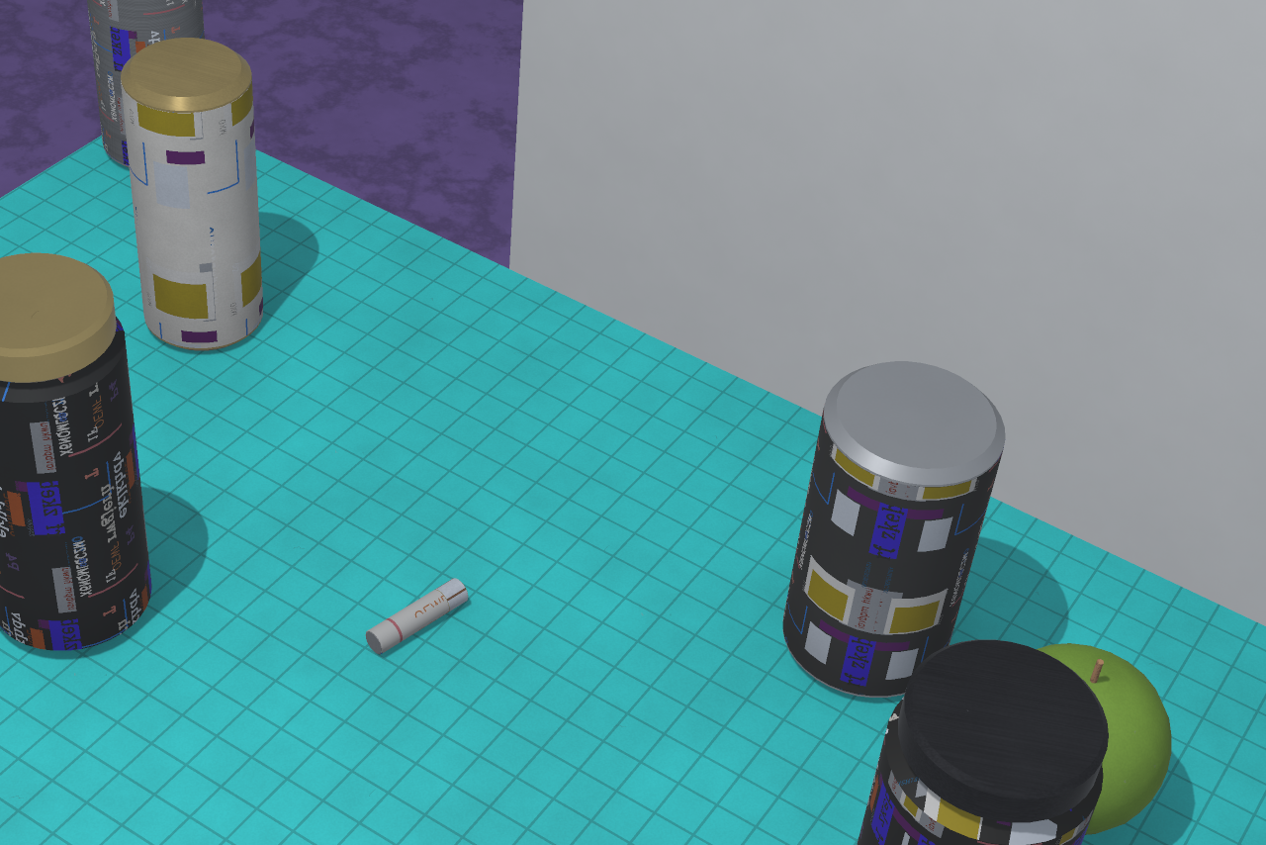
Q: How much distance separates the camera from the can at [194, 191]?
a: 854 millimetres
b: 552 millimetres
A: a: 854 millimetres
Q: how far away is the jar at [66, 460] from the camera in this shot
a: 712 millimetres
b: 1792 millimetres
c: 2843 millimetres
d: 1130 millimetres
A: a: 712 millimetres
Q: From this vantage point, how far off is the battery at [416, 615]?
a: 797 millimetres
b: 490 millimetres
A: a: 797 millimetres
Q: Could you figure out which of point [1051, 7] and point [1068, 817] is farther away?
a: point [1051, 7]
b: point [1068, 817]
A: a: point [1051, 7]
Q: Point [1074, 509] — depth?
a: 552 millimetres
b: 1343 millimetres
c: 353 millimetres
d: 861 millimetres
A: b: 1343 millimetres
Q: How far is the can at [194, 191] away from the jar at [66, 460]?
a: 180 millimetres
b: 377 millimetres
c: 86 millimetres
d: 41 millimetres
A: a: 180 millimetres
